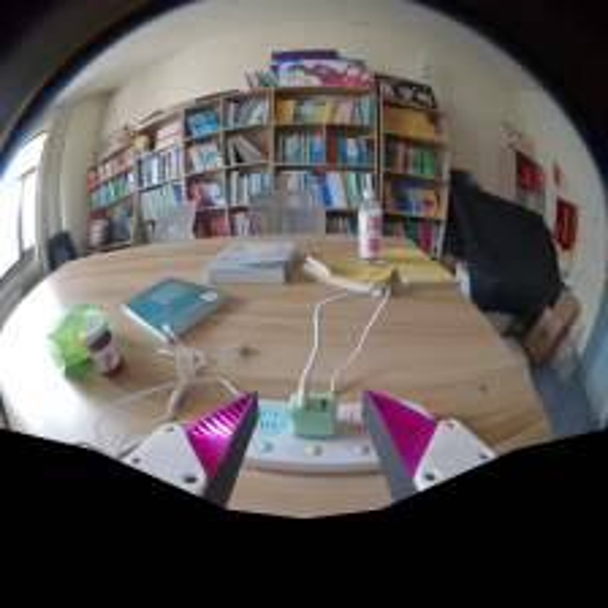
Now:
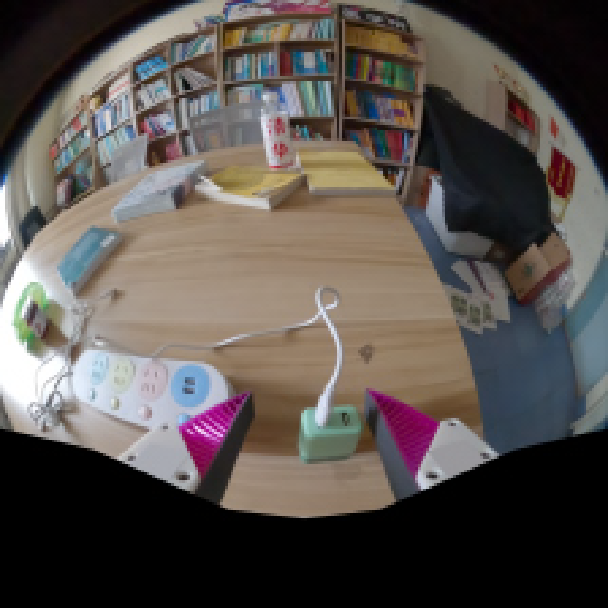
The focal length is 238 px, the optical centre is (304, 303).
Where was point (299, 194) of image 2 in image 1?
[394, 285]
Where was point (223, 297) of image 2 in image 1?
[377, 361]
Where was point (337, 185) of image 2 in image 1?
[422, 279]
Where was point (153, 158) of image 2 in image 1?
[199, 230]
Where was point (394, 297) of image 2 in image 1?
[485, 355]
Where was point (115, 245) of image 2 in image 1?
[220, 303]
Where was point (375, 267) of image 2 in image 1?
[468, 338]
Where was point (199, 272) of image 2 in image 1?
[344, 341]
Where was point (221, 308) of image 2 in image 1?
[379, 368]
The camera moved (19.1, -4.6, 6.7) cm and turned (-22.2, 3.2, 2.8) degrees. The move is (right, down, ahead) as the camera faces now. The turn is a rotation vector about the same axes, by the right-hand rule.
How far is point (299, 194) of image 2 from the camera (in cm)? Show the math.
Match in image 1: (394, 285)
Lens distortion: too large to triangulate
Estimated depth ~ 43.6 cm
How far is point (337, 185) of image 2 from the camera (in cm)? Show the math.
Match in image 1: (422, 279)
Lens distortion: too large to triangulate
Estimated depth ~ 42.4 cm
